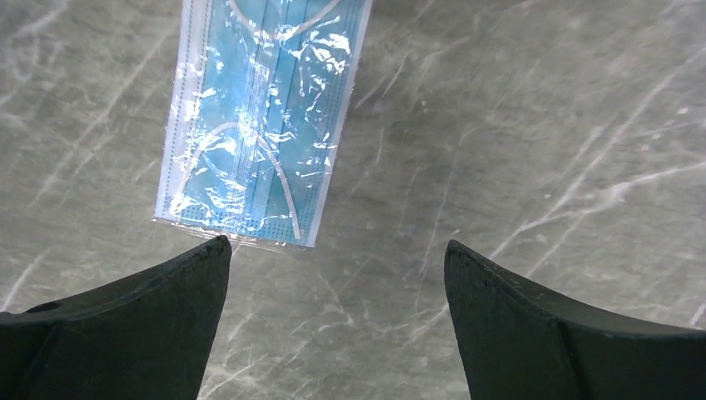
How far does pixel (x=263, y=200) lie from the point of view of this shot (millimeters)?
I'd estimate 214 millimeters.

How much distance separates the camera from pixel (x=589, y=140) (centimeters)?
Estimated at 22.1 centimeters.

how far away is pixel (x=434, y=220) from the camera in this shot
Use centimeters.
22.8 centimeters or so.

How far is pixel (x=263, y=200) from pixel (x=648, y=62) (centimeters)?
roughly 24.3 centimeters

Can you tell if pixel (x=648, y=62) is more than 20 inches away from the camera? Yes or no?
No

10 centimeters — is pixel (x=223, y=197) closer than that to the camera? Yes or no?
No

